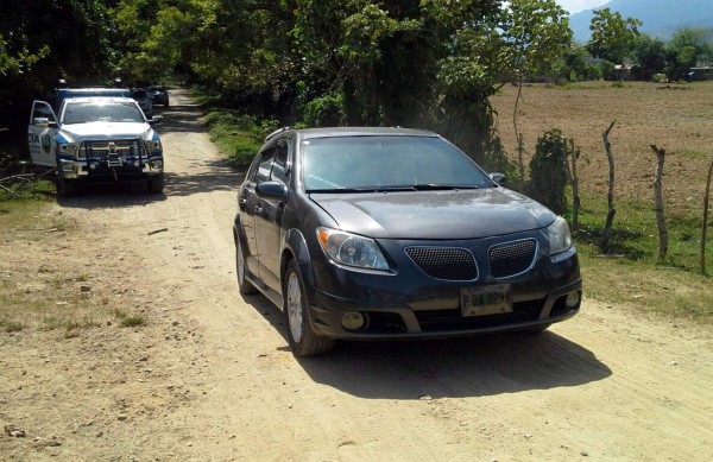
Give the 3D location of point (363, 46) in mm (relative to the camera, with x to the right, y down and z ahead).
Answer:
(119, -3365, 15125)

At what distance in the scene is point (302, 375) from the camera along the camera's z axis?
19.2 feet

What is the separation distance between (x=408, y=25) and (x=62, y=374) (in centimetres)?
1048

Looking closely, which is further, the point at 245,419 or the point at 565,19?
the point at 565,19

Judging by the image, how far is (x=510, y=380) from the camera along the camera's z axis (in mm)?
5613

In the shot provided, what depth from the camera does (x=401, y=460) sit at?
441 cm

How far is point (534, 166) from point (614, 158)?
31.9 ft

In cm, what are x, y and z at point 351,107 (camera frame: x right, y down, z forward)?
(-12, -273, 1830)

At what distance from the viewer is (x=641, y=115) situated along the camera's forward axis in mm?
39969

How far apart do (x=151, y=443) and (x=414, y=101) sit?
41.0 ft

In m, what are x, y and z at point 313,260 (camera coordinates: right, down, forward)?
(-0.31, 0.21, 5.86)

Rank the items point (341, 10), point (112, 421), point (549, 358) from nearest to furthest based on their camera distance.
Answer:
point (112, 421), point (549, 358), point (341, 10)

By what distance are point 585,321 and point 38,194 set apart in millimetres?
13045

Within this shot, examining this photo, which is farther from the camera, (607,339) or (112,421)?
(607,339)

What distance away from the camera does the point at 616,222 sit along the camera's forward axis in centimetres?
1295

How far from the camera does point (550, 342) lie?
6535mm

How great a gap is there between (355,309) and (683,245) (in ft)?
24.4

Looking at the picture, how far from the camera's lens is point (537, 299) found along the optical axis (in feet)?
19.0

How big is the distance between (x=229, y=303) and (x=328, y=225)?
2641 mm

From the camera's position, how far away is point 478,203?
6.22 metres

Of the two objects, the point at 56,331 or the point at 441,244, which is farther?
the point at 56,331

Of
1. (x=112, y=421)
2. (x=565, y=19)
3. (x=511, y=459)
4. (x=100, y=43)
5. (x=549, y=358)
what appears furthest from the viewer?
(x=100, y=43)

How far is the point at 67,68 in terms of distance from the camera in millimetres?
23031
